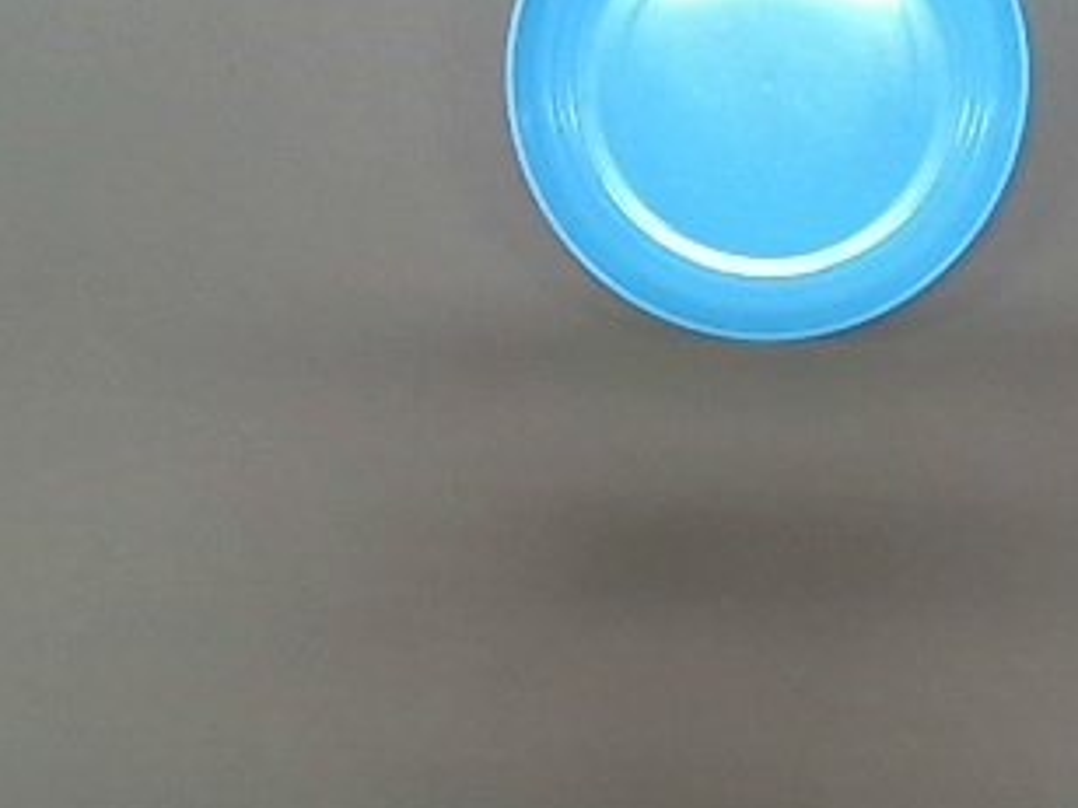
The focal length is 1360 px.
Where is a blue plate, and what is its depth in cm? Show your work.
Location: (771, 68)
Opposite edges: (509, 75), (1027, 75)
Size in pixels = 1027 - 509 = 518 px
Real size: about 19.8 cm
Depth = focal length * real size / size in pixels = 1360 * 19.8 / 518 = 52.0 cm
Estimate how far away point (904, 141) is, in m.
0.533
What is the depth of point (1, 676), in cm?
61.0
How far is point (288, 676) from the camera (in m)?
0.602
